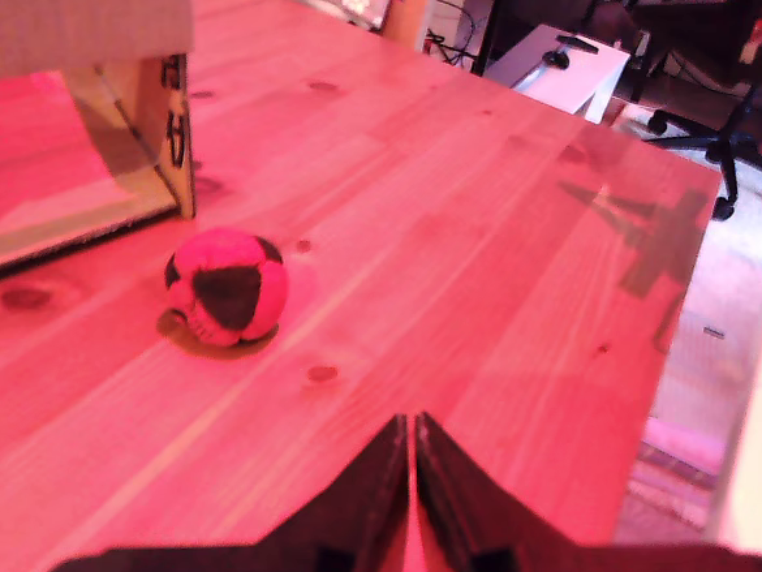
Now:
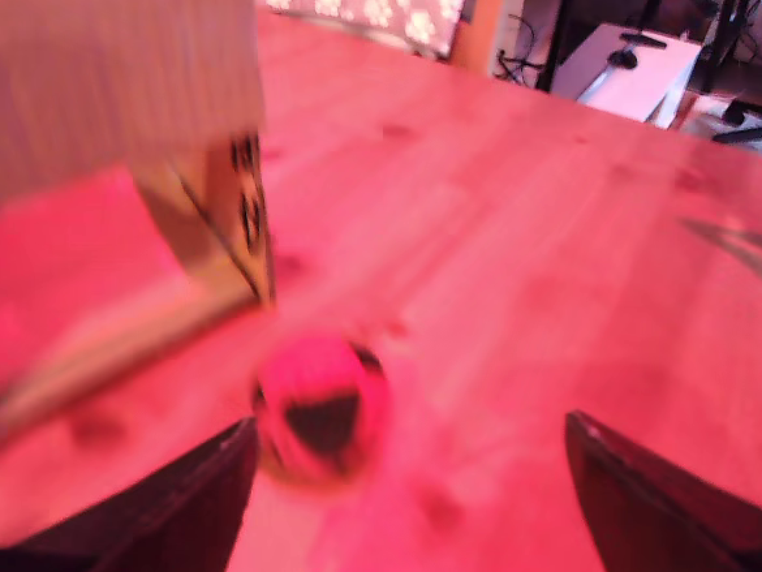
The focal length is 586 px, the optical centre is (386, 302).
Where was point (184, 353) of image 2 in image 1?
[107, 247]
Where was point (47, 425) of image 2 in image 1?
out of view
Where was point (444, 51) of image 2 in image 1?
[377, 23]
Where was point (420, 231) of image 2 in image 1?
[334, 170]
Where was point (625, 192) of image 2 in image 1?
[518, 157]
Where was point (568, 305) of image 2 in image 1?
[452, 238]
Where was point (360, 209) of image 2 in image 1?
[282, 147]
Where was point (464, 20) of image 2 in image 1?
out of view
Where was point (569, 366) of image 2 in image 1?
[445, 283]
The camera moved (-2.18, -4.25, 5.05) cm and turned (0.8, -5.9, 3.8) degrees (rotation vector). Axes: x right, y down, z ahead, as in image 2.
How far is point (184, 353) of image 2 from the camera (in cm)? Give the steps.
In image 1: (107, 247)
Lens distortion: small
Corrected for the turn = (107, 247) rotated by (-0.8, 5.9, -3.8) degrees = (175, 273)
Disparity in y = 273 - 353 = -80 px
Pixels from centre = 273 - 302 = -29 px
Depth = (focal length * move down - pixels from centre * move ahead) / disparity = (586 * (-4.25) - (-29) * 5.05) / (-80) = (-2490.5 - (-146.45)) / (-80) = -2344.05 / (-80) = 29.3 cm
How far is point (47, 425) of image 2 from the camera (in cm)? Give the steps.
In image 1: out of view, so can't triangulate
Depth by eye: about 26.2 cm
